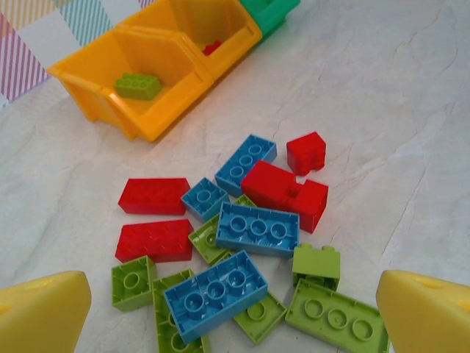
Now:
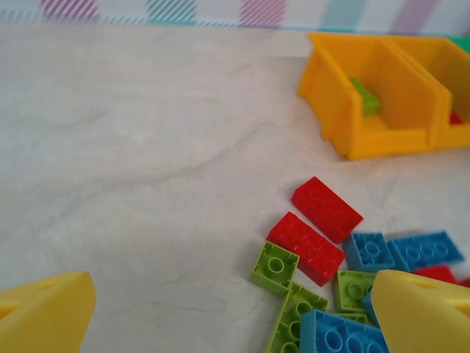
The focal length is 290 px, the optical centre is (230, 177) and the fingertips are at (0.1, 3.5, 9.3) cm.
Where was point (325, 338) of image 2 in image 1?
[186, 306]
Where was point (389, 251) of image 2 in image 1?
[218, 186]
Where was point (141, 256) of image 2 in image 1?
out of view
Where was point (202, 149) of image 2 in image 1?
[26, 238]
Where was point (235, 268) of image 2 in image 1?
[111, 311]
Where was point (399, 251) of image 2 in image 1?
[224, 179]
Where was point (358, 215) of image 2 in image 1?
[179, 179]
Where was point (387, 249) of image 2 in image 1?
[216, 186]
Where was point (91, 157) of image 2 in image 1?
out of view
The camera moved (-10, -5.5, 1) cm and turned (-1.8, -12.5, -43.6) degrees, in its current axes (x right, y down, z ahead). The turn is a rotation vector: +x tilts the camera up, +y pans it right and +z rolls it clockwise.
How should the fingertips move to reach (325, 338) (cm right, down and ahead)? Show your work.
In image 1: (186, 306)
Lens distortion: small
With the camera's turn undone = (186, 306) rotated by (1.8, 12.5, 43.6) degrees = (174, 251)
Shift in x = 174 − 325 = -151 px
Pixels from centre = 174 − 230 = -56 px
Depth = (focal length × move right − pixels from centre × move ahead) ÷ shift = (290 × (-10) − (-56) × 1) ÷ (-151) = (-2900 − (-56)) ÷ (-151) = -2844 ÷ (-151) = 18.8 cm
Right of the camera ≈ 6.2 cm
Down from the camera ≈ 10.6 cm
From the fingertips = (right, down, depth) − fingertips = (6.2, 10.6, 18.8) − (0.1, 3.5, 9.3) = (6.1, 7.1, 9.5) cm
Would the fingertips close on that exact spot? no
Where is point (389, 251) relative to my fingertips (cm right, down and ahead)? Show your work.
In image 1: (218, 186)
Lens distortion: small
With the camera's turn undone = (218, 186) rotated by (1.8, 12.5, 43.6) degrees = (276, 190)
Shift in x = 276 − 389 = -113 px
Pixels from centre = 276 − 230 = 46 px
Depth = (focal length × move right − pixels from centre × move ahead) ÷ shift = (290 × (-10) − 46 × 1) ÷ (-113) = (-2900 − 46) ÷ (-113) = -2946 ÷ (-113) = 26.1 cm
Right of the camera ≈ 14.5 cm
Down from the camera ≈ 6.8 cm
From the fingertips = (right, down, depth) − fingertips = (14.5, 6.8, 26.1) − (0.1, 3.5, 9.3) = (14.4, 3.3, 16.8) cm
Would the fingertips close on that exact spot? no
